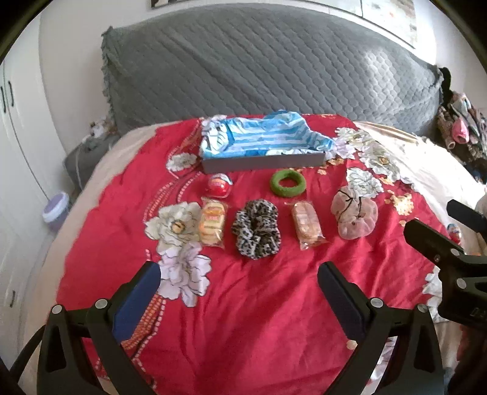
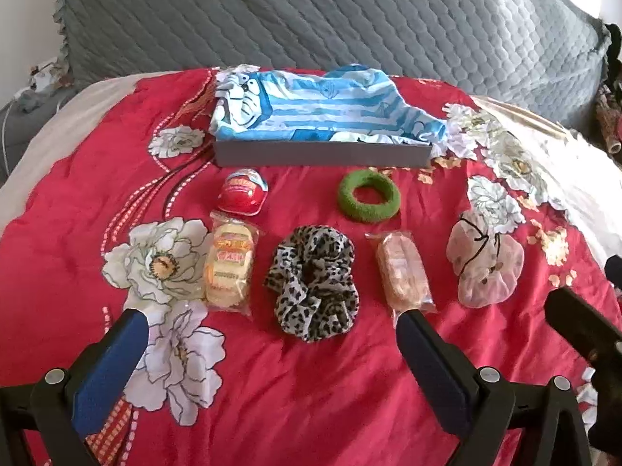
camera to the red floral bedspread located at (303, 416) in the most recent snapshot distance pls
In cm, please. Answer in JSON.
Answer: {"result_cm": 18.2}
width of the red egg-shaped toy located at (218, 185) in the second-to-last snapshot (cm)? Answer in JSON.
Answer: {"result_cm": 4.8}
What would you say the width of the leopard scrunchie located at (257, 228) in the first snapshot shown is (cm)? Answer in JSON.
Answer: {"result_cm": 7.4}
